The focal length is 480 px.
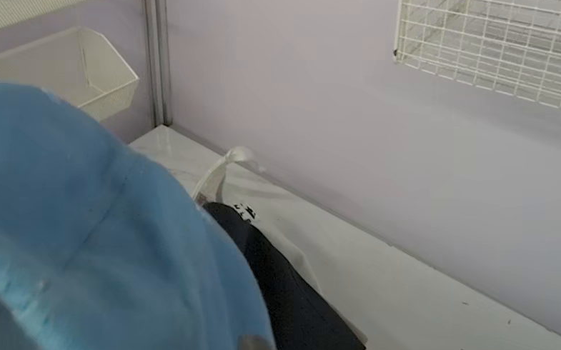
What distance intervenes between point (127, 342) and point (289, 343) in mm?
410

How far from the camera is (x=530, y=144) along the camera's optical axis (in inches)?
22.22

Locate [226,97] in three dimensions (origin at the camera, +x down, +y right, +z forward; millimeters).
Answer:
(-123, -93, 802)

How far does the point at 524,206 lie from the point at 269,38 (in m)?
0.353

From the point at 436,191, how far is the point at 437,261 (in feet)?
0.315

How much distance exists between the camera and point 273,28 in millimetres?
677

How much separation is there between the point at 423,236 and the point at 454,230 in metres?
0.044

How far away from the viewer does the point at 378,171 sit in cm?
69.1

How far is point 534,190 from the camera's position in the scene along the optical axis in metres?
0.586

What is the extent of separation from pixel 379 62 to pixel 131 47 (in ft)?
1.420

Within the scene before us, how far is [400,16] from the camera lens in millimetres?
384

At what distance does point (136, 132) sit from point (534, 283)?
0.627 metres

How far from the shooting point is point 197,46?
78.8 centimetres

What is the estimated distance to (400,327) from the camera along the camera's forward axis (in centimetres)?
60.9

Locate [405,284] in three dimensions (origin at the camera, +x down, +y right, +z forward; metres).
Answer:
(0.115, 0.140, 0.654)

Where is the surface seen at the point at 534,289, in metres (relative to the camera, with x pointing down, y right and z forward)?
(0.110, 0.270, 0.640)

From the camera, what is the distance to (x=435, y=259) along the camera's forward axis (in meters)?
0.702

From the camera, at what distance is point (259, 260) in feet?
1.715
